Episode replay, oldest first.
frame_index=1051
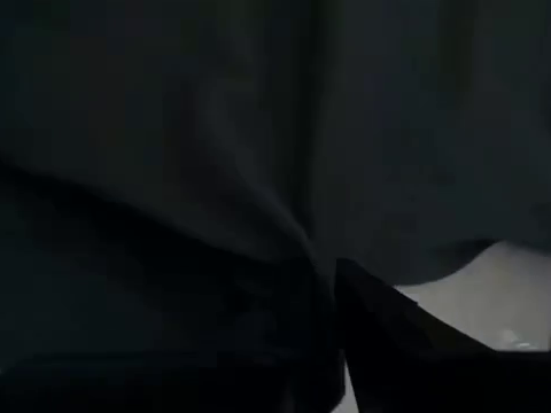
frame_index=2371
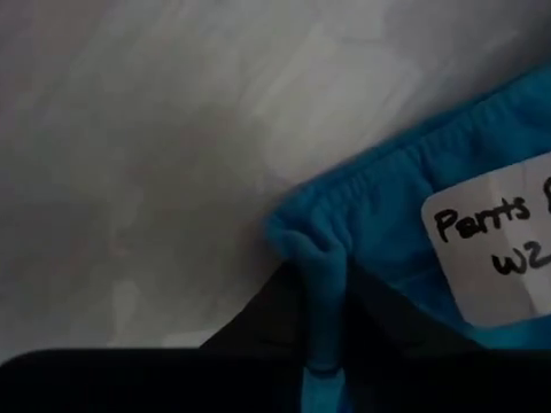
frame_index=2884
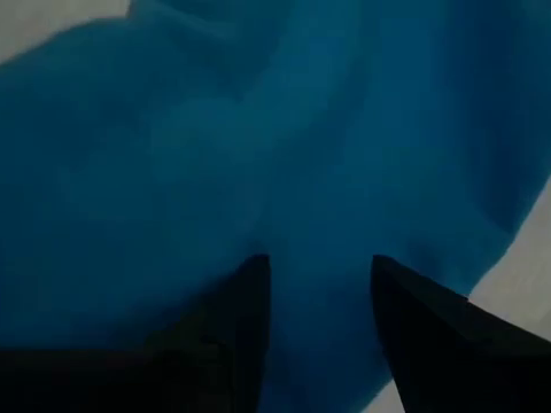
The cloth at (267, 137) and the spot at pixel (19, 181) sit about 2.8 inches from each other.
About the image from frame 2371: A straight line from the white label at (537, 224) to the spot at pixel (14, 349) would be 5.4 inches long.
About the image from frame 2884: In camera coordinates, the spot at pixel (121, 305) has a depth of 4.5 inches.
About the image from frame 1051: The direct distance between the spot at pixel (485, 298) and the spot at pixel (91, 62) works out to 10.9 inches.
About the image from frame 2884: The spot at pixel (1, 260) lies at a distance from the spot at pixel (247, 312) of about 3.1 inches.
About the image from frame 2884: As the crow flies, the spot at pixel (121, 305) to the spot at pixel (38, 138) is 2.1 inches.
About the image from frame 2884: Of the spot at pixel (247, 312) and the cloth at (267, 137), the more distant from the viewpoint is the cloth at (267, 137).
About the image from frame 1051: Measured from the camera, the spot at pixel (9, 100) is 4.5 inches away.
